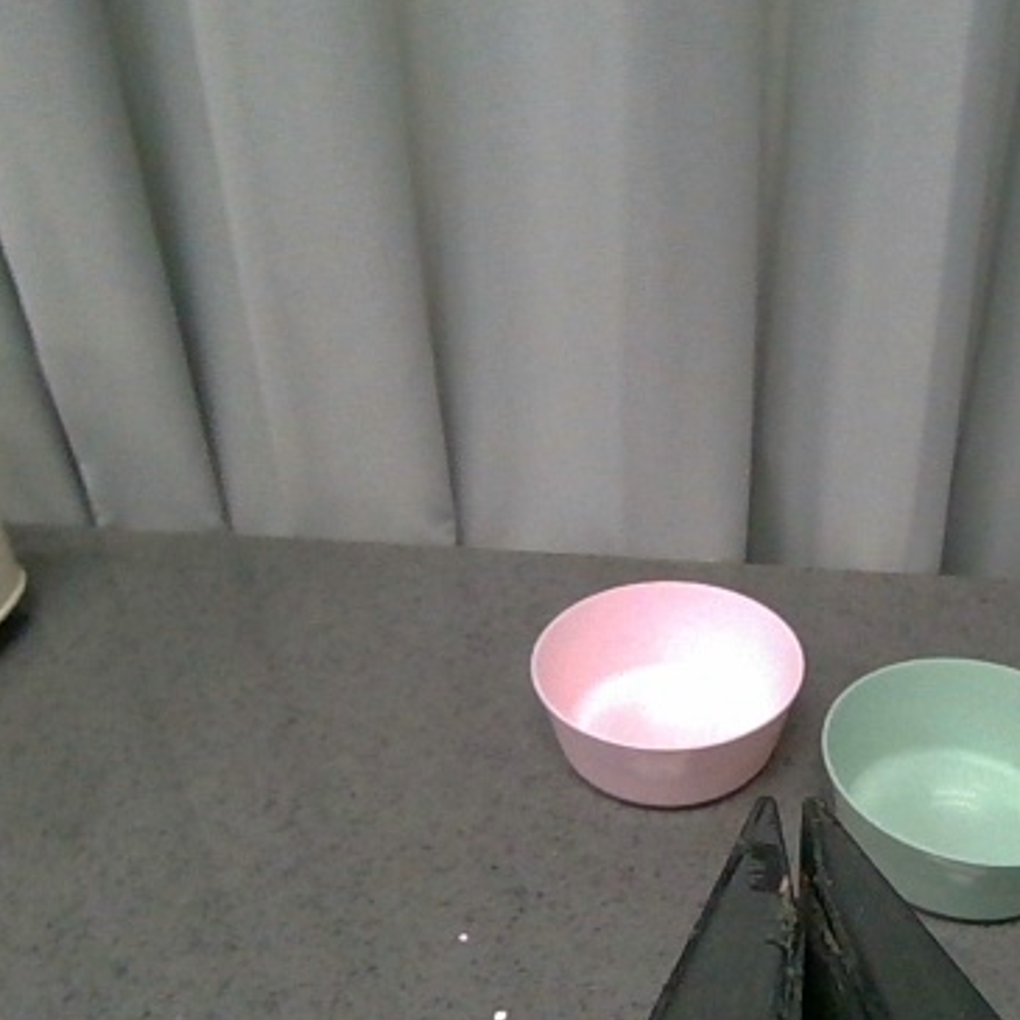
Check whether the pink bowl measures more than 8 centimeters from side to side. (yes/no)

Yes

